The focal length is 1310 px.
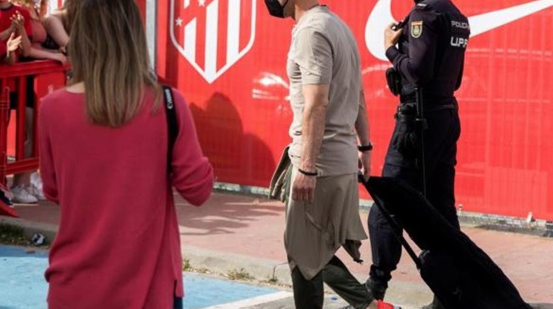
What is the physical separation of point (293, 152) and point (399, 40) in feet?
5.03

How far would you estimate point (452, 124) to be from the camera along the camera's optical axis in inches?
289

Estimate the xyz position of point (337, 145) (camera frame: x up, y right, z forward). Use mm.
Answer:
(43, 293, 6253)

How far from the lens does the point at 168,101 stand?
13.5ft

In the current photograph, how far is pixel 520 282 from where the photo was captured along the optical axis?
8155 millimetres

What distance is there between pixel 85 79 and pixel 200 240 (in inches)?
217

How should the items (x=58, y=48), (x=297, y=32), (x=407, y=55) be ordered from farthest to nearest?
(x=58, y=48) → (x=407, y=55) → (x=297, y=32)

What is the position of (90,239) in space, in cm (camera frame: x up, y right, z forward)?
(-27, -58, 409)

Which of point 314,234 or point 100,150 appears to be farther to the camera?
point 314,234

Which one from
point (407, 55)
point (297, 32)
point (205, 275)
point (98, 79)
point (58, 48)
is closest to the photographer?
point (98, 79)

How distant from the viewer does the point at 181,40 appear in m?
11.9

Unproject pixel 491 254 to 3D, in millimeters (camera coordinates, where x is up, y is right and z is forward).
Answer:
(-690, 1490, 9077)

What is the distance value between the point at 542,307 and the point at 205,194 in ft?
12.2

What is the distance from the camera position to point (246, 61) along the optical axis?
37.5 feet

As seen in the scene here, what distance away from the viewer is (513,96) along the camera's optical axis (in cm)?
994

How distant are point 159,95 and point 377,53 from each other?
661 cm

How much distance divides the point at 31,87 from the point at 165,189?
7291 mm

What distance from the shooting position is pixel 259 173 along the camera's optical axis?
11408 mm

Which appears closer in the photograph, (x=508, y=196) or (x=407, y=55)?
(x=407, y=55)

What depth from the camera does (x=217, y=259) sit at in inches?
351

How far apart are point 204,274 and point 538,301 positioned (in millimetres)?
2341

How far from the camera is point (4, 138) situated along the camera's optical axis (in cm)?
1046

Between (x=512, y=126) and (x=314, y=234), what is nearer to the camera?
(x=314, y=234)
